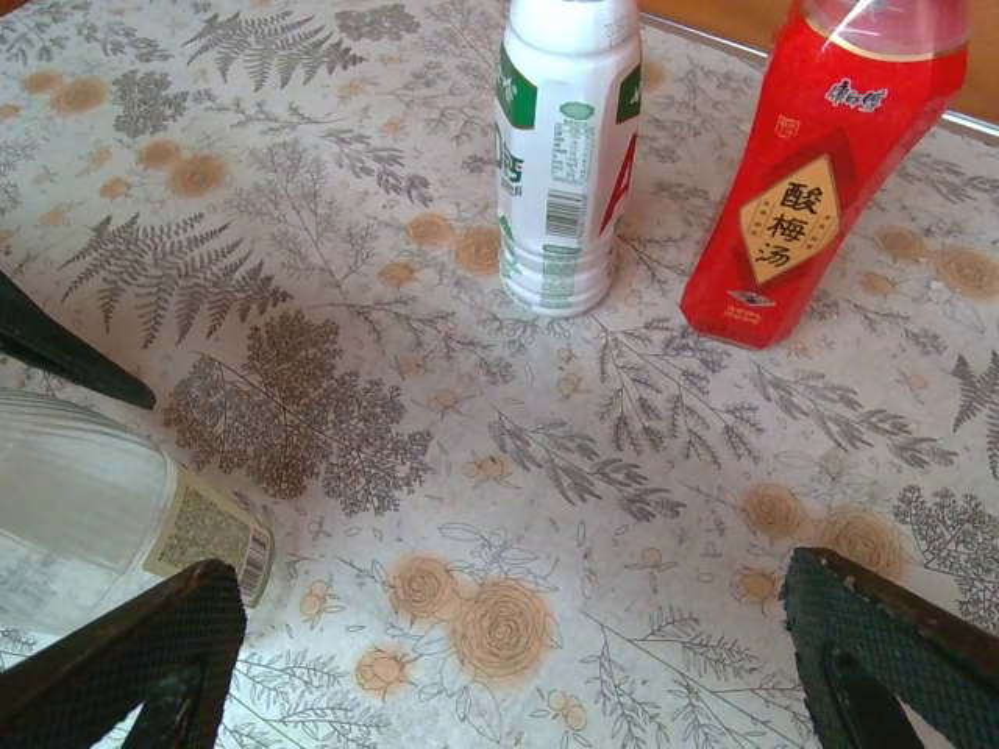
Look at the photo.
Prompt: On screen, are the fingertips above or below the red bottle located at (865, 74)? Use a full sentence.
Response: In the image, the fingertips are below the red bottle located at (865, 74).

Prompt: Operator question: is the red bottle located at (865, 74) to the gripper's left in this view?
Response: Nope

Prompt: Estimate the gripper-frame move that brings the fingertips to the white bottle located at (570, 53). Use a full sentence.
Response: My fingers reach the white bottle located at (570, 53) once I move 2.2 centimetres to the right, 7.8 centimetres up and 17.3 centimetres forward.

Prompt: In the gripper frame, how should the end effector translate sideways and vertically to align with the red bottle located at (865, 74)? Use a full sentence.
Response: The gripper should go 11.5 centimetres to the right and 7.2 centimetres up.

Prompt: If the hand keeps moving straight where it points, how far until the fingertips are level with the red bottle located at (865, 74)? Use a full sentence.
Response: Along the gripper's pointing direction, the red bottle located at (865, 74) lies ahead of the fingertips by 14.7 centimetres.

